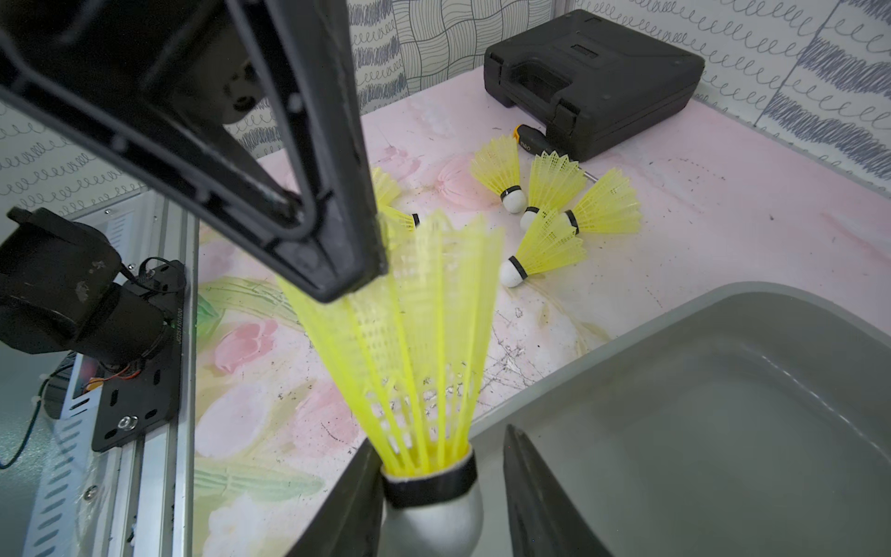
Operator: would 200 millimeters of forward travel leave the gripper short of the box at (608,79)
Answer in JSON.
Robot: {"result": true}
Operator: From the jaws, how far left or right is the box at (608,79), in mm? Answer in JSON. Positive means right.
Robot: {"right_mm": 200}
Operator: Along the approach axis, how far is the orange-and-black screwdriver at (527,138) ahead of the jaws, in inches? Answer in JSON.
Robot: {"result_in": 14.9}
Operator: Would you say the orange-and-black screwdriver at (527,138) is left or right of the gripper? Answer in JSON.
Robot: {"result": "right"}
